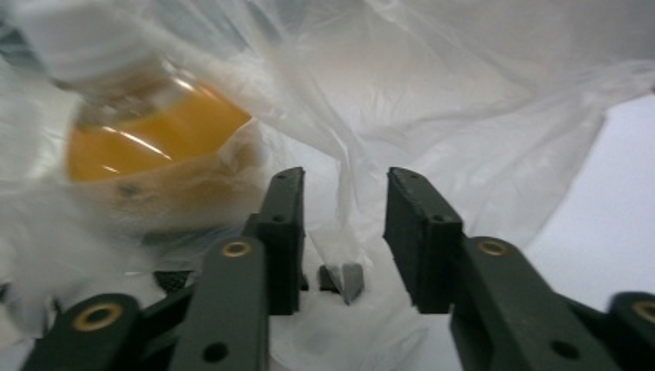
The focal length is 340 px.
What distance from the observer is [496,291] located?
57 mm

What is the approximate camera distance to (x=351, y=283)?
198 mm

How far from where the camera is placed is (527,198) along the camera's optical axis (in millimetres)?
230

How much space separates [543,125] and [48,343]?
32.4 cm

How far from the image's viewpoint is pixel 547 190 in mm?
230

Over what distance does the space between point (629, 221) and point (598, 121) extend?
104 millimetres

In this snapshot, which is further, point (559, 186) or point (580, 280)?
point (559, 186)

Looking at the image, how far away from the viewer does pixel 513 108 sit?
0.30 metres

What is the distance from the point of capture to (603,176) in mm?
231

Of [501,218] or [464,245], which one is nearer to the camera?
[464,245]

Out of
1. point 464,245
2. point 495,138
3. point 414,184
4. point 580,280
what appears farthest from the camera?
point 495,138

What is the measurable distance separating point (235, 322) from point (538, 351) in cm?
4.3

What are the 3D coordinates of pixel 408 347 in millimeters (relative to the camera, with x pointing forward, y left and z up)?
(172, -42, -83)

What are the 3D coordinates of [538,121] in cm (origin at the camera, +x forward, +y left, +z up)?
(28.1, -17.8, 5.4)

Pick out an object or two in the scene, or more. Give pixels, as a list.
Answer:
- bottle [145,130]

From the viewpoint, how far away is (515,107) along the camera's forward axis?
0.979ft

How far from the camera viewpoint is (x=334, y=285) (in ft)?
0.65
